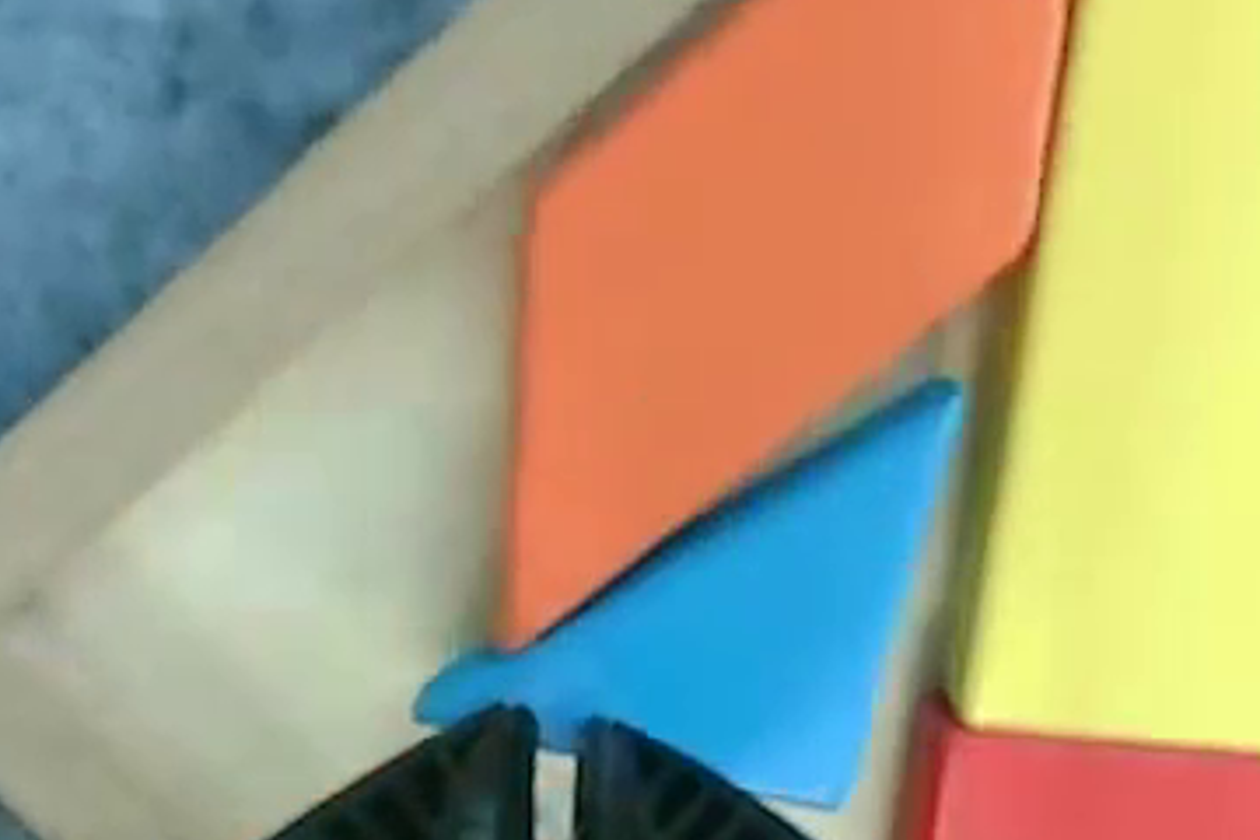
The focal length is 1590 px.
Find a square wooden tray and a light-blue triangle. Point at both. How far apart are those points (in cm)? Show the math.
Square wooden tray: pixel (166, 617), depth: about 13.5 cm
Light-blue triangle: pixel (743, 649), depth: about 13.5 cm
Offset in the image plane: about 4.9 cm
Depth offset = 13.5 - 13.5 = 0.0 cm
Total distance = sqrt(offset in the image plane^2 + depth offset^2) = sqrt(4.9^2 + 0.0^2) = 4.9 cm
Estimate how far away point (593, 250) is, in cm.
12.4
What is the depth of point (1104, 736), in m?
0.14
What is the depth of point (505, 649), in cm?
13.5
